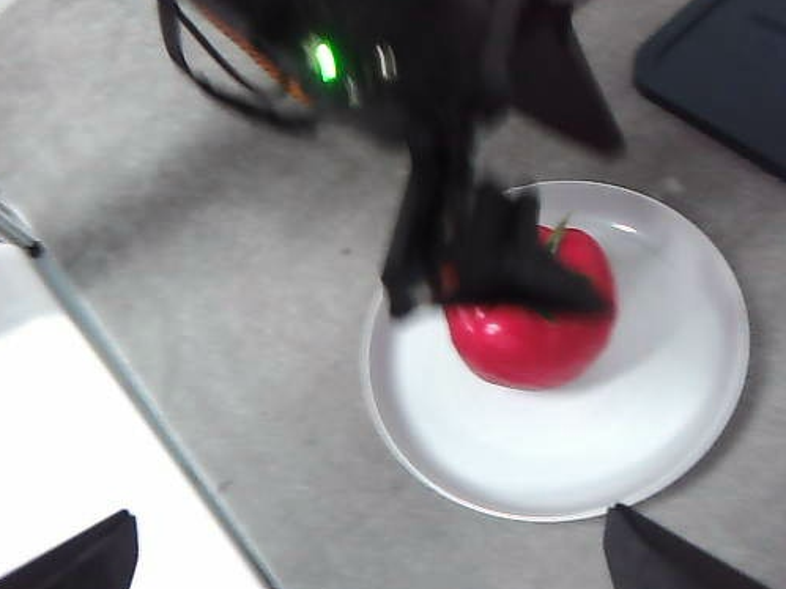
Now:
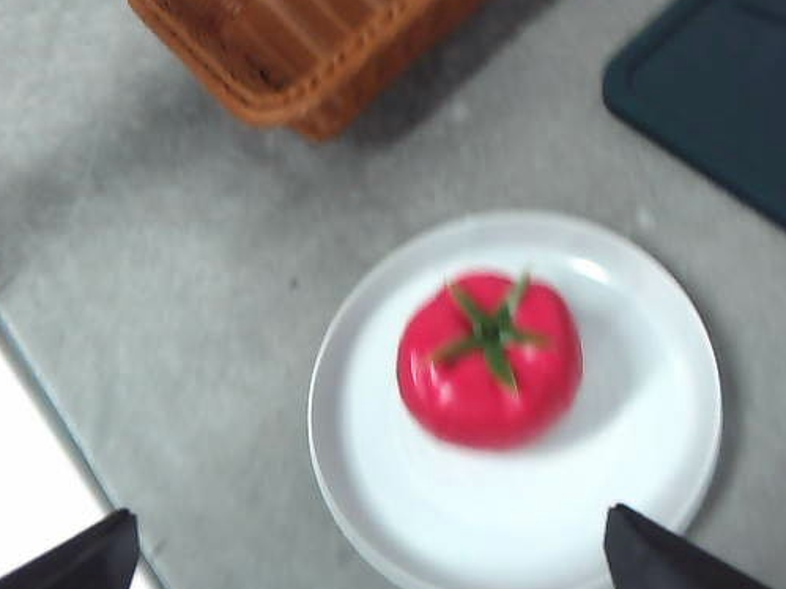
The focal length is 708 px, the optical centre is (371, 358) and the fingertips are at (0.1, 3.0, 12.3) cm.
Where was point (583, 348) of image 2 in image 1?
[620, 295]
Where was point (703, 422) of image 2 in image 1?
[729, 358]
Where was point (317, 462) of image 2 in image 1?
[373, 403]
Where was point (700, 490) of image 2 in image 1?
[727, 412]
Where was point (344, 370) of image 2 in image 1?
[394, 325]
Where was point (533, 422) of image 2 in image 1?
[572, 363]
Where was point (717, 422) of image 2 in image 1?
[742, 358]
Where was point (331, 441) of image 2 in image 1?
[384, 387]
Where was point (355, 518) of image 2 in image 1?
[408, 451]
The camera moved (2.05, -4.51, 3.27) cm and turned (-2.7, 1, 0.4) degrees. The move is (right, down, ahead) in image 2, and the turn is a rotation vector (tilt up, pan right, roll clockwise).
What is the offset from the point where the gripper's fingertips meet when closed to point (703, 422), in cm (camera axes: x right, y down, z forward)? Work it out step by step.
In image 1: (729, 358)
Lens distortion: small
Without the rotation = (729, 358) rotated by (2.7, -1, -0.4) degrees = (714, 322)
Disparity in y = 322 - 422 = -100 px
Pixels from centre = 322 - 358 = -36 px
Depth = (focal length * move down - pixels from centre * move ahead) / disparity = (708 * (-4.51) - (-36) * 3.27) / (-100) = (-3193.08 - (-117.72)) / (-100) = -3075.36 / (-100) = 30.8 cm
Right of the camera = (x - centre x) * depth / focal length = (703 - 371) * 30.8 / 708 = 14.4 cm
Down from the camera = (y - centre y) * depth / focal length = (422 - 358) * 30.8 / 708 = 2.8 cm
From the fingertips = (right, down, depth) - fingertips = (14.4, 2.8, 30.8) - (0.1, 3.0, 12.3) = (14.3, -0.2, 18.5) cm
Between the fingers? no
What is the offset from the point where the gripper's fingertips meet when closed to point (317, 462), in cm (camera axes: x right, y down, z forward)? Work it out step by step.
In image 1: (373, 403)
Lens distortion: small
Without the rotation = (373, 403) rotated by (2.7, -1, -0.4) degrees = (361, 370)
Disparity in y = 370 - 462 = -92 px
Pixels from centre = 370 - 358 = 12 px
Depth = (focal length * move down - pixels from centre * move ahead) / disparity = (708 * (-4.51) - 12 * 3.27) / (-92) = (-3193.08 - 39.24) / (-92) = -3232.32 / (-92) = 35.1 cm
Right of the camera = (x - centre x) * depth / focal length = (317 - 371) * 35.1 / 708 = -2.7 cm
Down from the camera = (y - centre y) * depth / focal length = (462 - 358) * 35.1 / 708 = 5.2 cm
From the fingertips = (right, down, depth) - fingertips = (-2.7, 5.2, 35.1) - (0.1, 3.0, 12.3) = (-2.8, 2.2, 22.8) cm
Between the fingers? no
